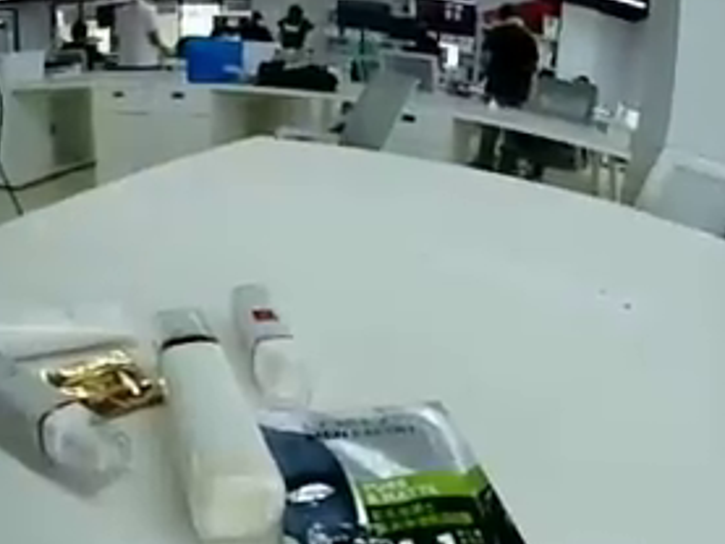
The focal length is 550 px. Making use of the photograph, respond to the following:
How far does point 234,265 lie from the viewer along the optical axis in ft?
1.713

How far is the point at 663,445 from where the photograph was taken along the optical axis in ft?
1.107

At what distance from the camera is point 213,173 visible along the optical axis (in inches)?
33.95

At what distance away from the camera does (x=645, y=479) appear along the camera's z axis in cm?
30.1

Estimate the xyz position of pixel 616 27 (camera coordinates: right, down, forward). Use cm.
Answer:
(279.0, -255.9, 499.6)

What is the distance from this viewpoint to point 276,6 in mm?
5477

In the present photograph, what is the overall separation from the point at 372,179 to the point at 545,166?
8.149 ft

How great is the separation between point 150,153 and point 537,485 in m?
2.814

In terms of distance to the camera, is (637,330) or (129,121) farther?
(129,121)

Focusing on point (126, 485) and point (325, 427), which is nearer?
point (126, 485)

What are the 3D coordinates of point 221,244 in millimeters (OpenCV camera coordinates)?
(-148, -30, 571)

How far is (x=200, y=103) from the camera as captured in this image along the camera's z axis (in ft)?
8.460

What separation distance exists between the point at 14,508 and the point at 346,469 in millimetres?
172

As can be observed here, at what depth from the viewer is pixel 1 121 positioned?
2935mm

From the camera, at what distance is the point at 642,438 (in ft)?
1.125

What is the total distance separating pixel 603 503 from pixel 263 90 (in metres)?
2.534

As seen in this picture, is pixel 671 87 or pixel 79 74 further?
pixel 79 74

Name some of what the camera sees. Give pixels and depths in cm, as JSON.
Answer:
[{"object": "packet", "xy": [399, 534], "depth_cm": 23.8}]
